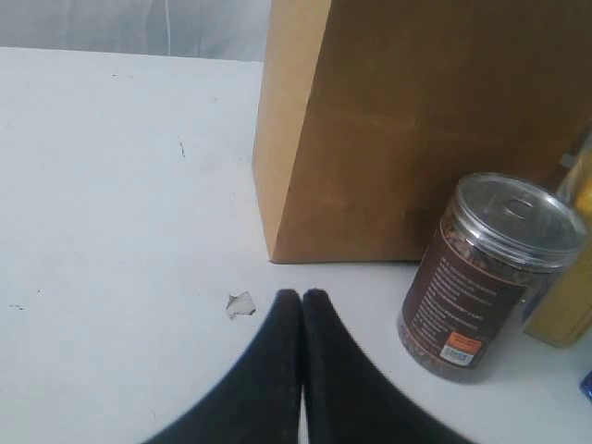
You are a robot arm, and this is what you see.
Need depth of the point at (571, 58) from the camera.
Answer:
approximately 11.1 in
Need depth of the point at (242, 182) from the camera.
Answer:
approximately 17.7 in
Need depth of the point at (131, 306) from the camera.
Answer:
approximately 12.1 in
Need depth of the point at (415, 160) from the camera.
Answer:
approximately 12.3 in
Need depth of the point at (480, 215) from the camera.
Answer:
approximately 10.2 in
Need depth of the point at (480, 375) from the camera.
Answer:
approximately 12.0 in
